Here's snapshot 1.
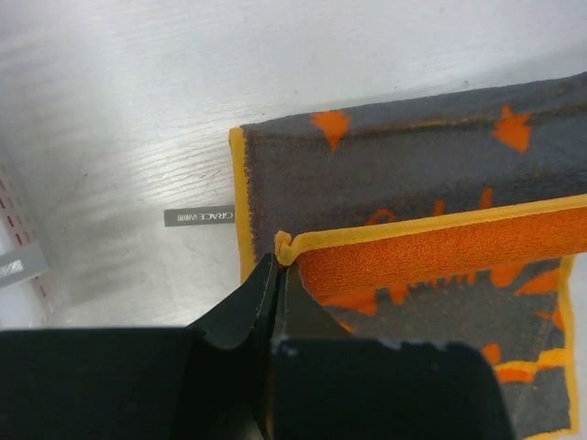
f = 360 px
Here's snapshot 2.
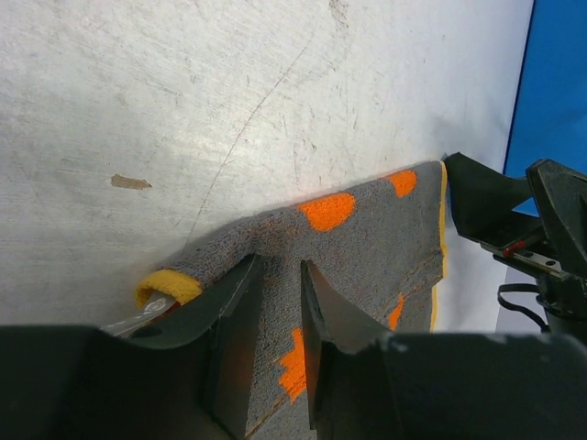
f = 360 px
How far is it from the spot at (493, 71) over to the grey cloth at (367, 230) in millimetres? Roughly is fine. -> 293
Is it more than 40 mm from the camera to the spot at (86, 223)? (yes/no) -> Yes.
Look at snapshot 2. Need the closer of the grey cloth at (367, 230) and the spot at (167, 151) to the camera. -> spot at (167, 151)
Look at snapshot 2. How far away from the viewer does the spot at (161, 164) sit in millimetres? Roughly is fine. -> 116
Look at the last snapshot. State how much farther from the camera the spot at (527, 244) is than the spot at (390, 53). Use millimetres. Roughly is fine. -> 82
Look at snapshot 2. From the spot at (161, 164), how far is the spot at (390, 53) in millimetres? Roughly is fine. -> 163
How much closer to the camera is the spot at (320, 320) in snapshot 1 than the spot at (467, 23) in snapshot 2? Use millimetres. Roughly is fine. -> 219
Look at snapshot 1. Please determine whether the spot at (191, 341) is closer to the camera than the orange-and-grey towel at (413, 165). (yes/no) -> Yes.
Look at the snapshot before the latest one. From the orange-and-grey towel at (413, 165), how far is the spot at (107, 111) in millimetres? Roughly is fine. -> 210
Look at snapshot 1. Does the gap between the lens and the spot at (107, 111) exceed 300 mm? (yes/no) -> No.
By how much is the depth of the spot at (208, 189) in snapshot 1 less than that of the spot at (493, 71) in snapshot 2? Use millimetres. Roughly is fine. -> 133
